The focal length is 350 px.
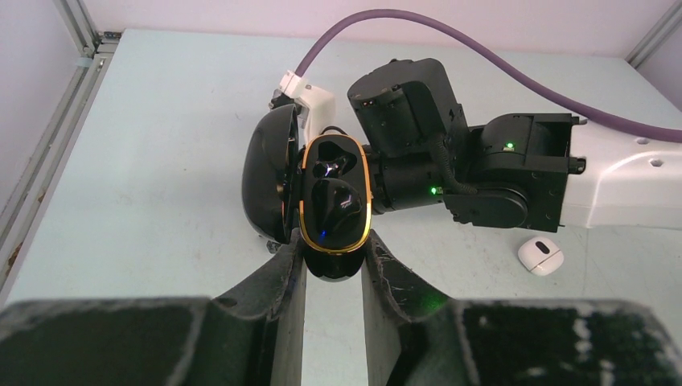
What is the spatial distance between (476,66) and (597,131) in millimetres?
543

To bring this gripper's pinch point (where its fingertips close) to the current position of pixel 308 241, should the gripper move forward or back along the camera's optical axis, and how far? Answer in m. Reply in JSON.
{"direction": "back", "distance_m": 0.045}

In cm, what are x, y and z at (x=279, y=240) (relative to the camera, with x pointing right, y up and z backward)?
(-1.8, -1.4, -10.0)

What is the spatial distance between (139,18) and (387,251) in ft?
2.33

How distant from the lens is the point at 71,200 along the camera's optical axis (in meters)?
0.41

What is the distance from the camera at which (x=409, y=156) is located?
27.9 centimetres

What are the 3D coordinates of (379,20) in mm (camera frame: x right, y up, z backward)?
(71, 343, -680)

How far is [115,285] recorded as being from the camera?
356mm

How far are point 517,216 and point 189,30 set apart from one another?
2.171 ft

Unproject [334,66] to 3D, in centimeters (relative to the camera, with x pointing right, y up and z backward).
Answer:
(-1.7, 23.6, -64.0)

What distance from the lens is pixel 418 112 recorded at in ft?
0.79

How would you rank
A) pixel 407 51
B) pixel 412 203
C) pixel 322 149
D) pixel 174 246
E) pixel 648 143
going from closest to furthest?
1. pixel 322 149
2. pixel 648 143
3. pixel 412 203
4. pixel 174 246
5. pixel 407 51

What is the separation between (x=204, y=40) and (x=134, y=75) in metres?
0.15

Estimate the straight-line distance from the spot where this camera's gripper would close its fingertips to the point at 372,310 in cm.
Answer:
5.6

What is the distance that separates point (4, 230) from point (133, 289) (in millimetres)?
202

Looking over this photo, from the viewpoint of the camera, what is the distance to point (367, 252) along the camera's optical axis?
0.12m

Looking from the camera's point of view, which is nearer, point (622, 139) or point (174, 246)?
point (622, 139)

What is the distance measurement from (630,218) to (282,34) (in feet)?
2.11

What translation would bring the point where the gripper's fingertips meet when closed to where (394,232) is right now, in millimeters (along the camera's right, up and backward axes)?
(67, -31, -292)

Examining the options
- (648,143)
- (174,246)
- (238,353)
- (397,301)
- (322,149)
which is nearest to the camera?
(238,353)

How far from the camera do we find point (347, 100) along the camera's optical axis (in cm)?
58.4

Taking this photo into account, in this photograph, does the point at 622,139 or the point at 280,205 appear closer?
the point at 280,205

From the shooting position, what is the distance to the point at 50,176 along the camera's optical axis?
44.7cm

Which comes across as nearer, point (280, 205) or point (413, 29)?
point (280, 205)

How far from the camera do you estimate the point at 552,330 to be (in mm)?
32

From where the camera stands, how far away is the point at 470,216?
25.5 centimetres

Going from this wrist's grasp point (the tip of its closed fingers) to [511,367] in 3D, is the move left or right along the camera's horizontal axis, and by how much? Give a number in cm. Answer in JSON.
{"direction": "right", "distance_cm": 1.7}
